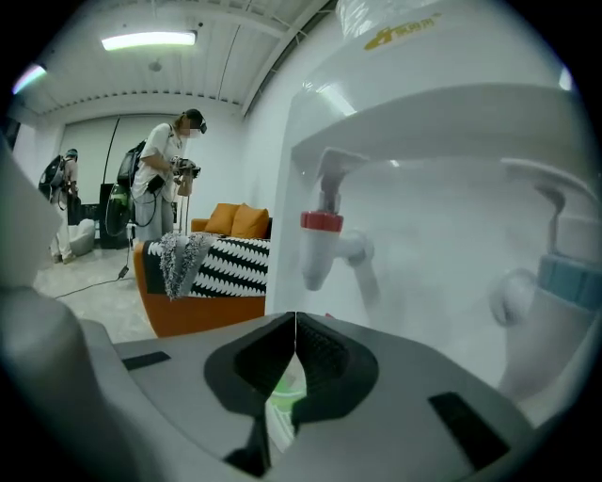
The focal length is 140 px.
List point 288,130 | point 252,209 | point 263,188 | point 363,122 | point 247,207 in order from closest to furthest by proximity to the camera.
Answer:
point 363,122, point 288,130, point 252,209, point 247,207, point 263,188

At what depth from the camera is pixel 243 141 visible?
7.298 feet

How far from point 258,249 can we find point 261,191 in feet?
2.865

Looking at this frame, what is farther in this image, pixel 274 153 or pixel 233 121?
pixel 233 121

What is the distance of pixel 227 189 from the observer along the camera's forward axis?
2344mm

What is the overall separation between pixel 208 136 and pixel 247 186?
5.424 ft

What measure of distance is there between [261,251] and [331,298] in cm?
43.6

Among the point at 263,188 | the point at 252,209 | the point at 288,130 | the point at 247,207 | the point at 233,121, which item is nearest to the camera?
the point at 288,130

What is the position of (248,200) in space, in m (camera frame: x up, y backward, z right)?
(0.509, -1.595, -0.607)

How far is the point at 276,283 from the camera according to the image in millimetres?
143

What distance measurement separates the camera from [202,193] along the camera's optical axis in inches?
85.94

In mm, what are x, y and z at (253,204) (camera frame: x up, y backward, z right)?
(410, -1423, -487)

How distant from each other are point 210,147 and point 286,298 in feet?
10.091

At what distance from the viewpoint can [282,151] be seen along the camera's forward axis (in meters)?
0.139

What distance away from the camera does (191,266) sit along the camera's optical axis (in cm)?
38.0

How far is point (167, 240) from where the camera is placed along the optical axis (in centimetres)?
36.2

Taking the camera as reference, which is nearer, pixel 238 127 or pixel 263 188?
pixel 263 188

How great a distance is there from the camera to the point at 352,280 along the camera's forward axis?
0.103 metres

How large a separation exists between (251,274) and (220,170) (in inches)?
101.43

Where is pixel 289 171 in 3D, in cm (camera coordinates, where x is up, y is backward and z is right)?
(7.0, -12.9, -1.0)

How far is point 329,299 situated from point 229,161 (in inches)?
116.13

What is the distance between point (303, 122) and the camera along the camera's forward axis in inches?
4.25

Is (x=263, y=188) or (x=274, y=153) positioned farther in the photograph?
(x=263, y=188)
